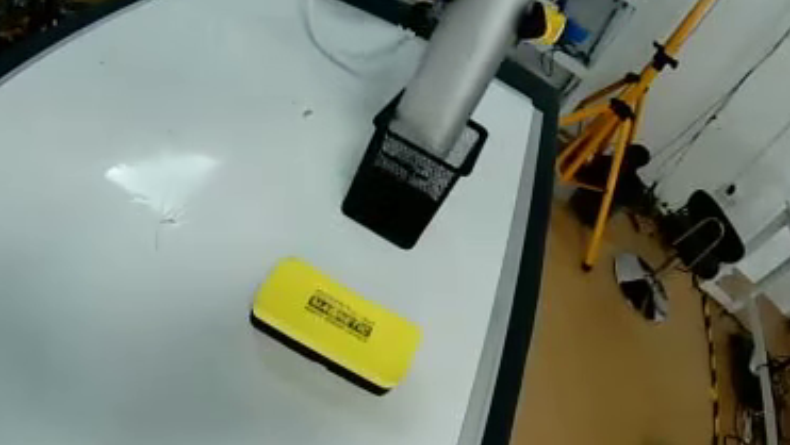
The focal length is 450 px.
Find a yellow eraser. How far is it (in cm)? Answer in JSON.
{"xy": [305, 309], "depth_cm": 28.3}
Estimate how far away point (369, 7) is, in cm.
65.6
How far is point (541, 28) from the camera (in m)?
0.23
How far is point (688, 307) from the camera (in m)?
2.02
